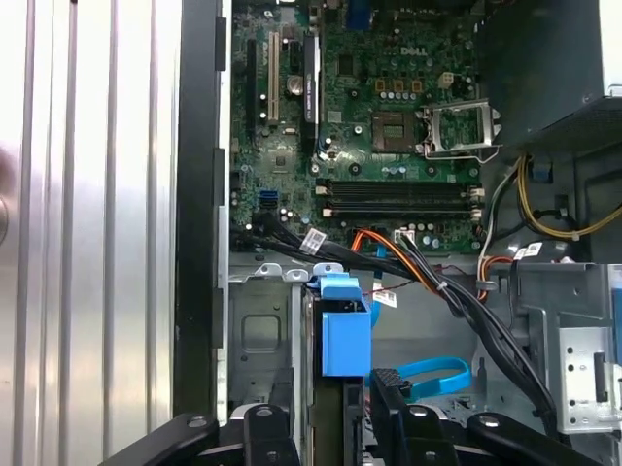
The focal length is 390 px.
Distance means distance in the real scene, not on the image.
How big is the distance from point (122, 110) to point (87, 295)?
0.184 m

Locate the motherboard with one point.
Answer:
[389,107]

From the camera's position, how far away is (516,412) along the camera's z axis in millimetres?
327

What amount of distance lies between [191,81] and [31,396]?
0.337 meters

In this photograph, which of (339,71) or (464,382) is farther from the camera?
(339,71)

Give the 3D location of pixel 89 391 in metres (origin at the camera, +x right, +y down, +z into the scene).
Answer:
(-0.205, 0.145, 0.358)

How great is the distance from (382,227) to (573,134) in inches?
6.69

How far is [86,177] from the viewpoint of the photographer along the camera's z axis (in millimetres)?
372

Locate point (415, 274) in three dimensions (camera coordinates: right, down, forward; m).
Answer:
(0.086, 0.030, 0.313)

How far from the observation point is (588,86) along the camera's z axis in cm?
25.2

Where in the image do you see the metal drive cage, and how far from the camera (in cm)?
(258, 340), 36.7 cm

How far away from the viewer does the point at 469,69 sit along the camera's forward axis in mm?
384

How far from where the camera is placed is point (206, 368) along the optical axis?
7.77 inches

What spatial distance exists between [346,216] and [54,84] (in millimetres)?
315

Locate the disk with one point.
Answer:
(330, 388)

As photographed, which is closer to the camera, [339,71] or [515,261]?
[515,261]

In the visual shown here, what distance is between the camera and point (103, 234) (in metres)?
0.369

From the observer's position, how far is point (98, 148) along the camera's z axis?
1.230 feet

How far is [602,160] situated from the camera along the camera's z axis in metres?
0.362

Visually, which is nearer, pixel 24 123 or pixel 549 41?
pixel 549 41
